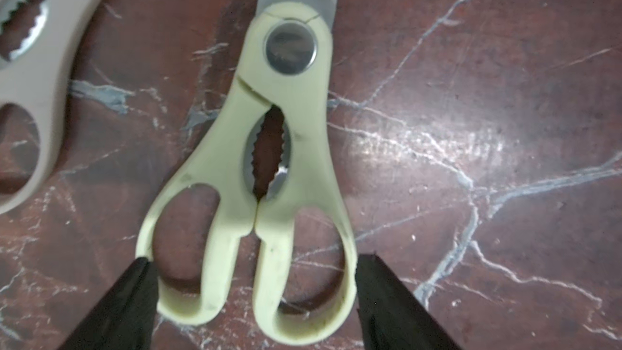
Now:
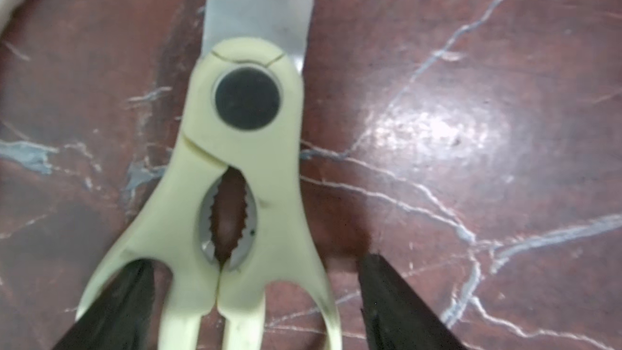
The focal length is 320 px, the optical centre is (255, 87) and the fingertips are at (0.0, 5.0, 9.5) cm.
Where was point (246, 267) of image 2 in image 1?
[282, 193]
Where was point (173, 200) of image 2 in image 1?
[226, 134]
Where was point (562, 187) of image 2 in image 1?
[547, 140]
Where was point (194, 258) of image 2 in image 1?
[239, 185]
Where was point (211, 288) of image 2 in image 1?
[251, 211]
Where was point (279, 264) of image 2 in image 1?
[308, 191]
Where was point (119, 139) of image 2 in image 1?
[184, 85]
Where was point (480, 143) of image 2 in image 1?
[475, 97]
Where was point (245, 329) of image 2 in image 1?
[277, 251]
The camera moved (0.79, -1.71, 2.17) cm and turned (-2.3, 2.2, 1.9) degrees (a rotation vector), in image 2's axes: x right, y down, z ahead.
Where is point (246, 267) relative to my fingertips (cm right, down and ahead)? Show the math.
In image 1: (282, 193)
Lens distortion: small
With the camera's turn undone = (282, 193) rotated by (2.3, -2.2, -1.9) degrees = (273, 178)
Shift in y = 178 − 267 = -89 px
Pixels from centre = 178 − 87 = 91 px
Depth = (focal length × move down − pixels from centre × move ahead) / shift = (320 × (-1.71) − 91 × 2.17) / (-89) = (-547.2 − 197.47) / (-89) = -744.67 / (-89) = 8.4 cm
Right of the camera ≈ -0.2 cm
Down from the camera ≈ 4.4 cm
From the fingertips = (right, down, depth) − fingertips = (-0.2, 4.4, 8.4) − (0.0, 5.0, 9.5) = (-0.2, -0.6, -1.1) cm
Would closing now pinch that exact spot? maybe
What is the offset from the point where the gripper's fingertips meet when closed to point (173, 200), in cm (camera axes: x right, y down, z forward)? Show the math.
In image 1: (226, 134)
Lens distortion: small
With the camera's turn undone = (226, 134) rotated by (2.3, -2.2, -1.9) degrees = (215, 122)
Shift in y = 122 − 200 = -78 px
Pixels from centre = 122 − 87 = 35 px
Depth = (focal length × move down − pixels from centre × move ahead) / shift = (320 × (-1.71) − 35 × 2.17) / (-78) = (-547.2 − 75.95) / (-78) = -623.15 / (-78) = 8.0 cm
Right of the camera = (x − centre x) × depth / focal length = (173 − 255) × 8.0 / 320 = -2.0 cm
Down from the camera = (y − centre y) × depth / focal length = (200 − 87) × 8.0 / 320 = 2.8 cm
From the fingertips = (right, down, depth) − fingertips = (-2.0, 2.8, 8.0) − (0.0, 5.0, 9.5) = (-2.0, -2.2, -1.5) cm
Would closing now pinch that exact spot? no
